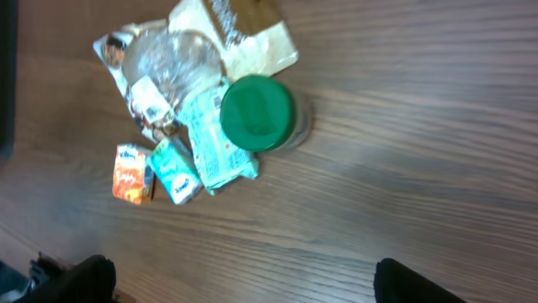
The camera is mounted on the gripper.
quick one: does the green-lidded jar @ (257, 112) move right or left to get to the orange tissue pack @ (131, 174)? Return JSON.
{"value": "left"}

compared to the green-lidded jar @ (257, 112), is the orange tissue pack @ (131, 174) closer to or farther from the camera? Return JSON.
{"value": "farther"}

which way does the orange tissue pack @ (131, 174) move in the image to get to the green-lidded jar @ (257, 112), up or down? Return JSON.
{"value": "up"}

